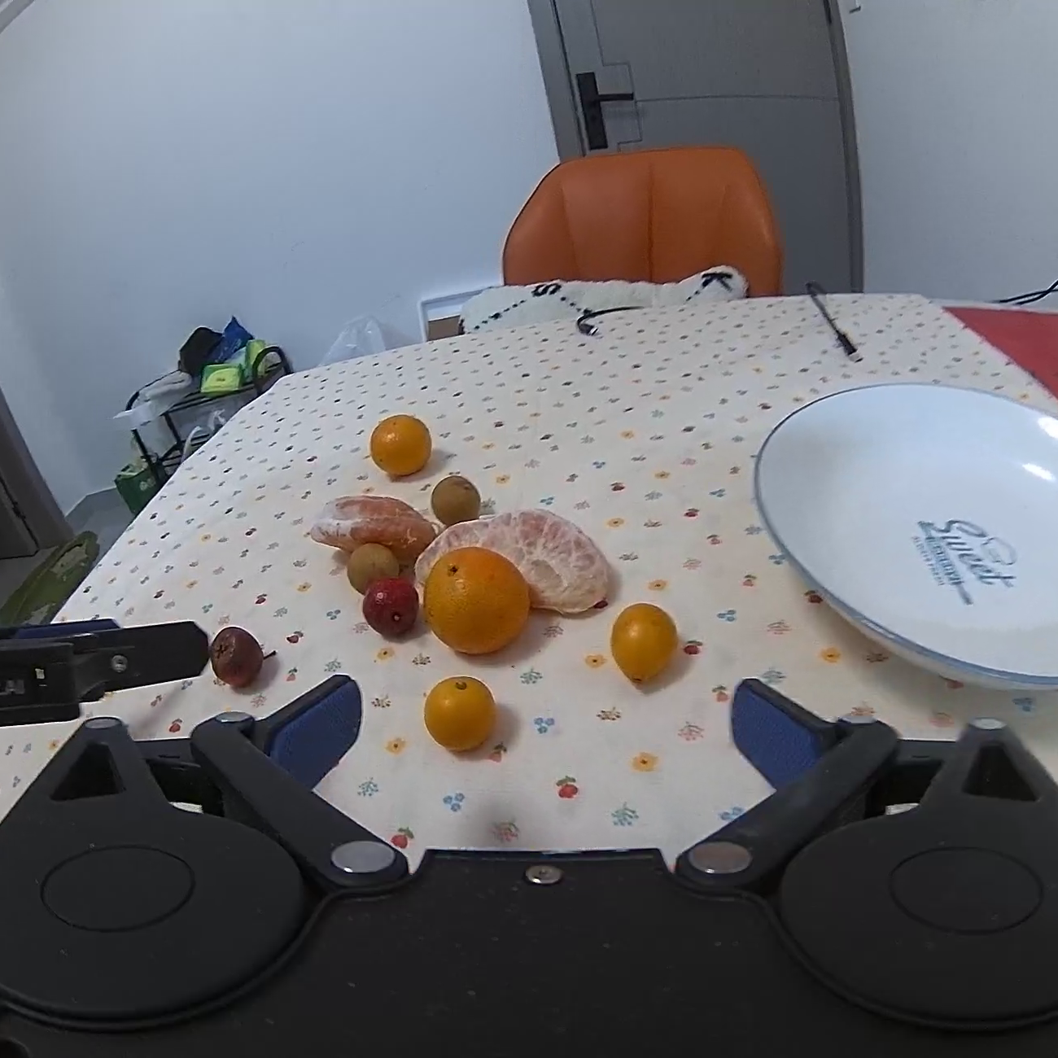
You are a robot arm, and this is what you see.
Query: The white empty bowl near (x=958, y=530) should sit in the middle of the final image. Trimming is not allowed, only adding canvas: which side, right or left?
Result: Right.
Query: Turning the picture 90 degrees clockwise into portrait, which half would hold the white empty bowl near (x=958, y=530), the top or bottom?
Result: Bottom.
